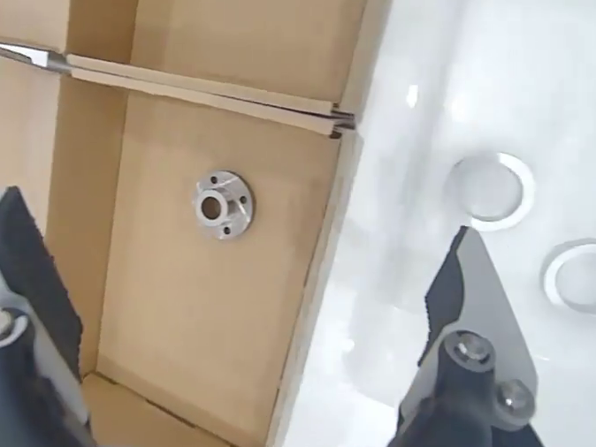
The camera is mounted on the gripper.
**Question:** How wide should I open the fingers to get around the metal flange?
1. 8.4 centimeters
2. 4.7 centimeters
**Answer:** 2. 4.7 centimeters

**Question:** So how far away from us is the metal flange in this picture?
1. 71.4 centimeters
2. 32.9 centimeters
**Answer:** 2. 32.9 centimeters

